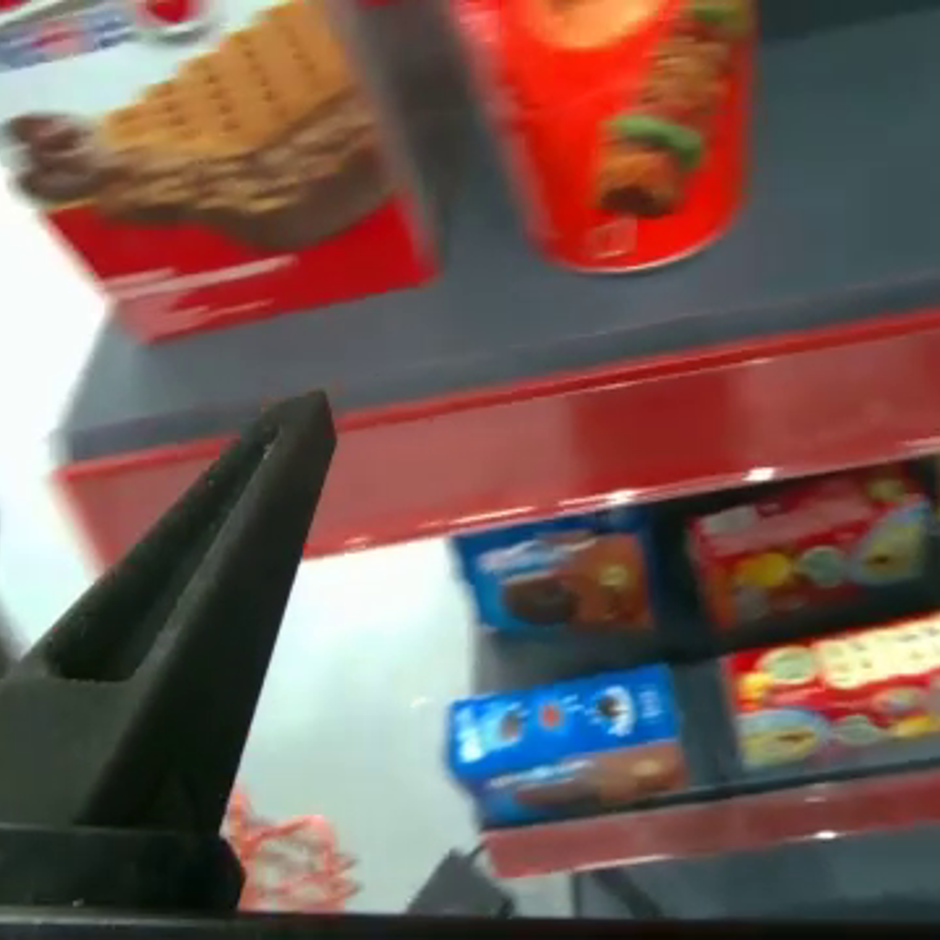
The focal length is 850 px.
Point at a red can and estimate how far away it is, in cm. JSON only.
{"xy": [614, 77], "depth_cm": 20.3}
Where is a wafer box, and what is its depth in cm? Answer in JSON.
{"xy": [220, 131], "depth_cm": 21.4}
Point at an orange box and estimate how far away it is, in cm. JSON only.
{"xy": [836, 693], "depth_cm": 49.6}
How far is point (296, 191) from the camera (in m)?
0.229
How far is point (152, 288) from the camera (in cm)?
24.7
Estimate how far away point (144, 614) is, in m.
0.088
